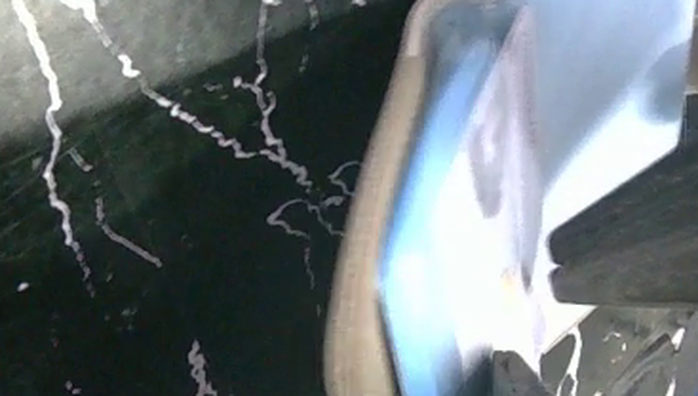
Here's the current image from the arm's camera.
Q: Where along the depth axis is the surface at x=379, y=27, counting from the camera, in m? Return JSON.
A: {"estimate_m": 0.131}
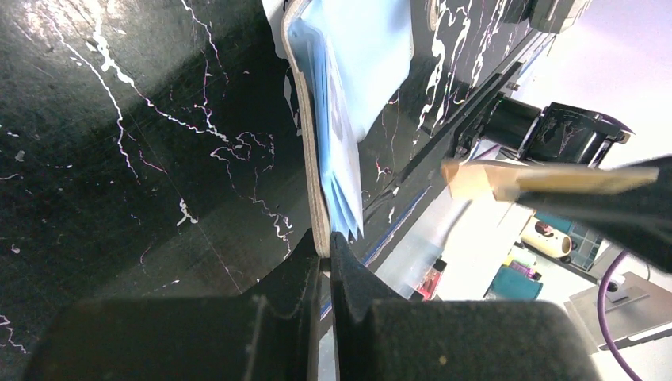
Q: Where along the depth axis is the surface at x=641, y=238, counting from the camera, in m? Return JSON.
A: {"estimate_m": 0.136}
